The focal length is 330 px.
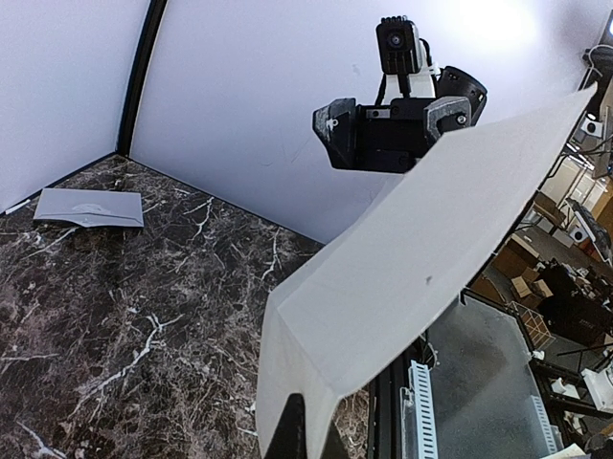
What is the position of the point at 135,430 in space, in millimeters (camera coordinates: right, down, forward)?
(-183, 225, 291)

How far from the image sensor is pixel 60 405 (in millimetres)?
268

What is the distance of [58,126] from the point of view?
1.738 feet

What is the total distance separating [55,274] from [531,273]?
3.93m

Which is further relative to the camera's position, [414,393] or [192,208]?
[192,208]

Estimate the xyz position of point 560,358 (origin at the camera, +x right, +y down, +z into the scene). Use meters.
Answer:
(2.420, 1.174, 2.202)

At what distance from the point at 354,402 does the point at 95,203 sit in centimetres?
58.5

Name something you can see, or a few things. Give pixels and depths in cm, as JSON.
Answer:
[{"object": "grey envelope", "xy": [89, 207], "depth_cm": 54.5}]

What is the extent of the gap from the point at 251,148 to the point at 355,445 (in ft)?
2.15

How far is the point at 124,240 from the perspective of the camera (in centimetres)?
52.8

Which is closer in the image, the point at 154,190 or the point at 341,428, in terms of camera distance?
the point at 341,428

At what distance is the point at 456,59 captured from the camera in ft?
1.92

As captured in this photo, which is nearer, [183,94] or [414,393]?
[414,393]

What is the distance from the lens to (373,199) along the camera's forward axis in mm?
772

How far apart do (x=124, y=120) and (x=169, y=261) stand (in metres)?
0.48

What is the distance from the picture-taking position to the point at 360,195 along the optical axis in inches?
30.51

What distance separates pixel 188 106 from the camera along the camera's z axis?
29.27 inches

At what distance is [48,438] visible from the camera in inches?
9.09
